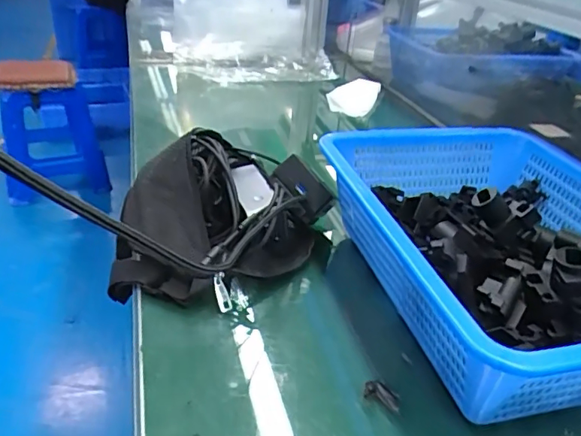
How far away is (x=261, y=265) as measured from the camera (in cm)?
57.2

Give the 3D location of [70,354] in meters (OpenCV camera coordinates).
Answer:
(-0.654, 0.405, 1.521)

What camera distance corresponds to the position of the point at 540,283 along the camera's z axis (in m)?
0.448

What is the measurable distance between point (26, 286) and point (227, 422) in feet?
5.417

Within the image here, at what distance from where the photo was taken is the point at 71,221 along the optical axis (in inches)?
83.48

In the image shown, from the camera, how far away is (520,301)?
0.462 meters

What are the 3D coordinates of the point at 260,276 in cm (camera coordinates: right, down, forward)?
(-3.3, 6.4, 56.0)

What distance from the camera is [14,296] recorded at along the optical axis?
1.775 metres

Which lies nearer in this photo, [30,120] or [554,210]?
[554,210]

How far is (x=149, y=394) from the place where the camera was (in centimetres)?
43.7

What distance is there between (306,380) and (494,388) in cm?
15.7

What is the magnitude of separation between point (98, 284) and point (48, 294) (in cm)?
16.4

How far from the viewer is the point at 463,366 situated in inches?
15.47

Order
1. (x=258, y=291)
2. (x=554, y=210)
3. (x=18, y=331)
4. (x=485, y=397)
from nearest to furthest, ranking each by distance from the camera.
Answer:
(x=485, y=397) → (x=258, y=291) → (x=554, y=210) → (x=18, y=331)

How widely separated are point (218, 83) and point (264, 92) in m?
0.116

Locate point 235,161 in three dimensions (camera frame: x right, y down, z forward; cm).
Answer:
(-7.5, -7.7, 69.6)

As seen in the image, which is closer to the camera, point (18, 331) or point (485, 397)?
point (485, 397)

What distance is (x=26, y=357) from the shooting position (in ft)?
4.941

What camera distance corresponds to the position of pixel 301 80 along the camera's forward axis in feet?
3.981

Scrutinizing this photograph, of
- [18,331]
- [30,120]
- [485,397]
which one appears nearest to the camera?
[485,397]

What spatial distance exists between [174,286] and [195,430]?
0.571 ft

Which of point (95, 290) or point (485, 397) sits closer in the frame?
point (485, 397)

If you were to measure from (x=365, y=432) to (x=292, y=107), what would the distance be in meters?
1.031
